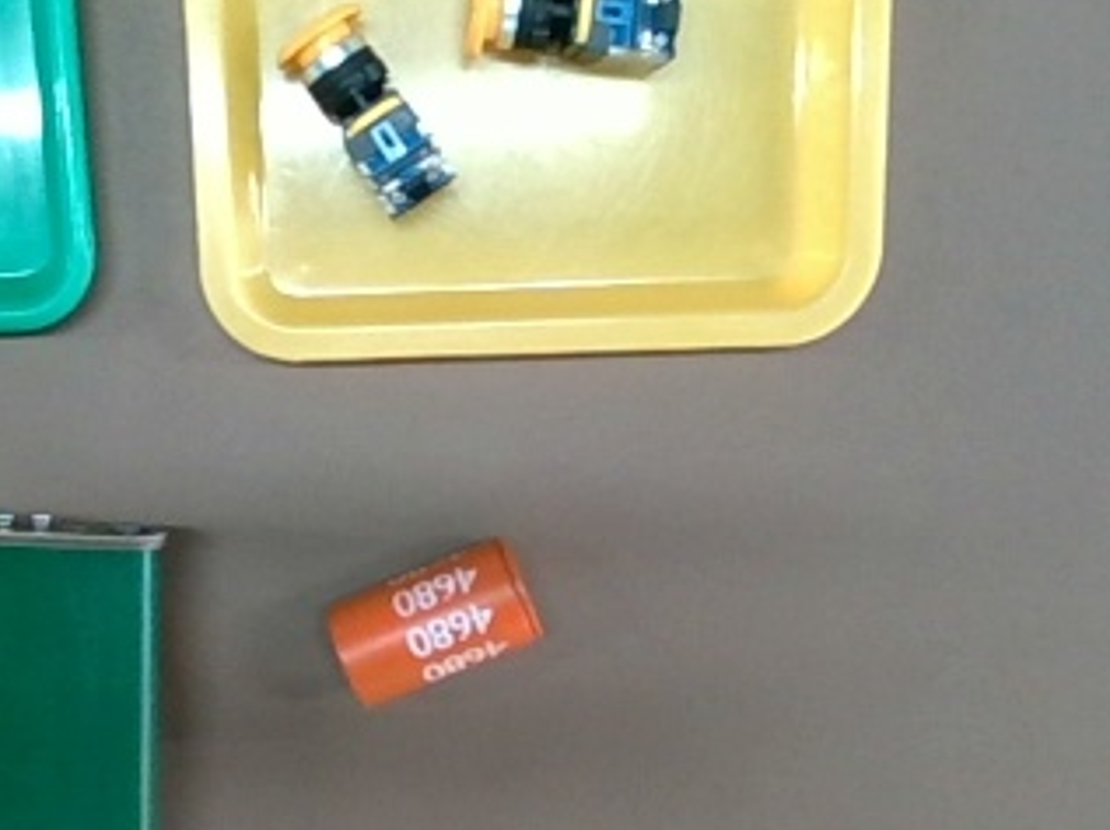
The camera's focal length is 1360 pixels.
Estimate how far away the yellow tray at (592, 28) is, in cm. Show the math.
True size ≈ 26.6 cm
Edges: (190, 28), (887, 28)
Size in pixels = 887 - 190 = 697 px
Depth = focal length × true size / size in pixels = 1360 × 26.6 / 697 = 51.9 cm
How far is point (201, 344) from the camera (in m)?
0.557
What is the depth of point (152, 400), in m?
0.562
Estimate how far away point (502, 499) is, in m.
0.567
